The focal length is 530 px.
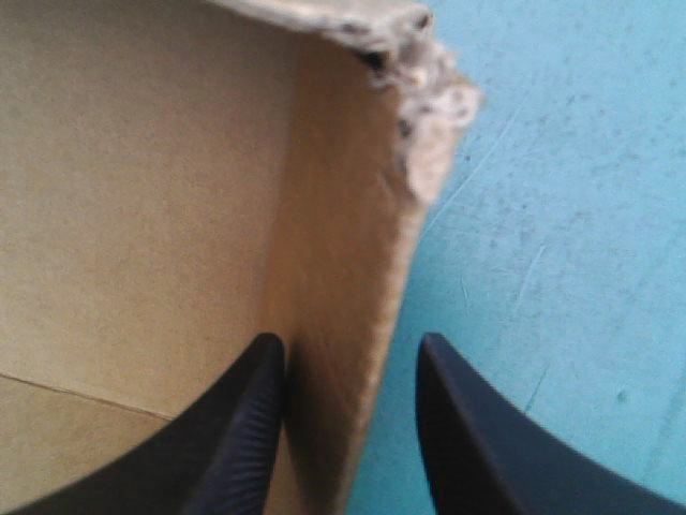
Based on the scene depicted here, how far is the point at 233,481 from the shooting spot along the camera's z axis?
7.5 centimetres

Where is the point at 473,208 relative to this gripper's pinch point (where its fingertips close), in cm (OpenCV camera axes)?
(5.5, -4.2, 10.4)

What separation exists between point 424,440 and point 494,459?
0.042 meters

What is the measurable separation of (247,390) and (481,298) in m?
0.154

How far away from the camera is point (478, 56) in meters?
0.228

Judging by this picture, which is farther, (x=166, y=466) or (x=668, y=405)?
(x=668, y=405)

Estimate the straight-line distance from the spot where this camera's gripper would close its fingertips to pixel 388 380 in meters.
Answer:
0.112

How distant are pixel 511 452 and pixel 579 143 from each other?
181mm

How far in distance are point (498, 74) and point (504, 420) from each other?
0.584ft

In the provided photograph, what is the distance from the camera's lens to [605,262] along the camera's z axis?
0.222 metres

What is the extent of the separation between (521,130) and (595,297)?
0.076m

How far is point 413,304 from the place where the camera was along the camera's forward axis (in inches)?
8.96

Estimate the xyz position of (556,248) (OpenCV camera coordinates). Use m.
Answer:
(0.090, 0.007, 0.224)

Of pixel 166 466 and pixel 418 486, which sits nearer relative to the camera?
pixel 166 466

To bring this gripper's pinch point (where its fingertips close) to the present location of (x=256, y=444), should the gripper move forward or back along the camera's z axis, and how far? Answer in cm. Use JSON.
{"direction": "back", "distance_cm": 2.9}

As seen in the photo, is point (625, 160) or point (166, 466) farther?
point (625, 160)

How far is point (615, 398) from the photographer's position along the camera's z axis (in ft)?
0.722

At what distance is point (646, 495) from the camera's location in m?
0.064

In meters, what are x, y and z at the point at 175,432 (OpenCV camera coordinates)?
(-0.025, 0.030, 0.080)

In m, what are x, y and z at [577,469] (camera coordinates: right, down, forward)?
(0.031, 0.031, 0.069)

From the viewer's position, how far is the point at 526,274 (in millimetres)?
224

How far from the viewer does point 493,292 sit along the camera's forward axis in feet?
0.739

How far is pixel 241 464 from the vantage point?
0.081m

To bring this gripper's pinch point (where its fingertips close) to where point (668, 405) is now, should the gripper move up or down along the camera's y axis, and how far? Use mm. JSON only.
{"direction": "down", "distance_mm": 38}

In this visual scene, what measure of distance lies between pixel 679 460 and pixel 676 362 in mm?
40
